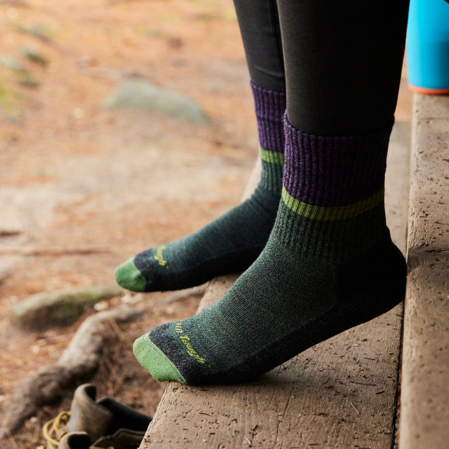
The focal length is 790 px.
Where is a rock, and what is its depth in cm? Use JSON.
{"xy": [58, 307], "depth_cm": 134.3}
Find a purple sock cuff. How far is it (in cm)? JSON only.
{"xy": [333, 166], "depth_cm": 62.3}
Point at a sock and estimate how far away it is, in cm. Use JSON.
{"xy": [297, 270], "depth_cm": 67.3}
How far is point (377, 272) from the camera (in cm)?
67.7
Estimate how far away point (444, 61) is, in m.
1.210
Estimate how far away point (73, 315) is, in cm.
135.3
